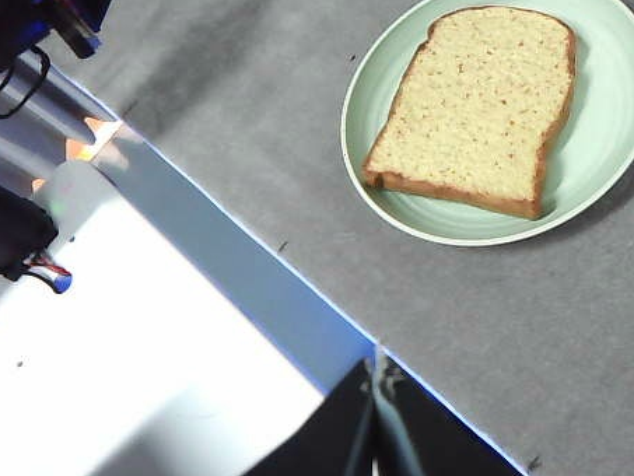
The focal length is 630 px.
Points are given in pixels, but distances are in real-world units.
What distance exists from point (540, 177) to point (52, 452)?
0.38 metres

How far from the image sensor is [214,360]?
0.44m

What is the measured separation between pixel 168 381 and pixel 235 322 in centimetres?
6.1

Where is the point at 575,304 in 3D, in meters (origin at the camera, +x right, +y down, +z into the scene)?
(0.146, 0.037, 0.343)

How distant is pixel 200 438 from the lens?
0.42 metres

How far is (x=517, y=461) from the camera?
328 mm

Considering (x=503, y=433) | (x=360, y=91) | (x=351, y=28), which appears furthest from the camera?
(x=351, y=28)

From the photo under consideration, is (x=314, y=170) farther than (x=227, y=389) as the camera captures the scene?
Yes

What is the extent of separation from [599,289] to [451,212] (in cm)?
10.0

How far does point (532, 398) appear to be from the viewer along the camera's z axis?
1.102ft

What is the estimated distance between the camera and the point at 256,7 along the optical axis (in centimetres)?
55.6

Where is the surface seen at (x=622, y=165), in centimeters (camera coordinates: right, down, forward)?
(17.4, -4.1, 34.8)

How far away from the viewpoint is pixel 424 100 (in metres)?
0.41

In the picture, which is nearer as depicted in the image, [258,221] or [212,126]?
[258,221]

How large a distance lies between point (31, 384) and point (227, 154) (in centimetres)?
22.6

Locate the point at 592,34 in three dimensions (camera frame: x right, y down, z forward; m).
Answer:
(0.175, -0.130, 0.391)

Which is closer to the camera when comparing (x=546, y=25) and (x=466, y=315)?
(x=466, y=315)

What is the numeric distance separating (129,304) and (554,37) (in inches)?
13.84

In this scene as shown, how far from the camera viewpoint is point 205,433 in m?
0.42

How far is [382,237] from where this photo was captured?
0.42m

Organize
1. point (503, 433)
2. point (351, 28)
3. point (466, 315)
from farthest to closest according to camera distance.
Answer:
point (351, 28), point (466, 315), point (503, 433)

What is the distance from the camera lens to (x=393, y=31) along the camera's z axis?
0.46m

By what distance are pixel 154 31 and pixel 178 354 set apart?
314 millimetres
